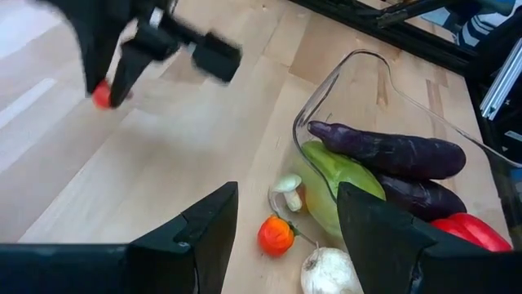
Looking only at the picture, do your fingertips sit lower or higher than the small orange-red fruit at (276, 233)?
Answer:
The fingertips are higher in the picture.
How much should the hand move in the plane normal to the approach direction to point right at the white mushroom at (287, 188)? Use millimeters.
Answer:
It's 12 mm to the right and 62 mm down in the gripper's frame.
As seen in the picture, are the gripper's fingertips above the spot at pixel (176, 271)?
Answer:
Yes.
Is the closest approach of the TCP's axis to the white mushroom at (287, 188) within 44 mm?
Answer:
no
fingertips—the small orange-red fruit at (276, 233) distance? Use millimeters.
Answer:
Around 118 mm, I'd say.
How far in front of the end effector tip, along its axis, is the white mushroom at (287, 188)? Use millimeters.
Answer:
About 123 mm, forward only.
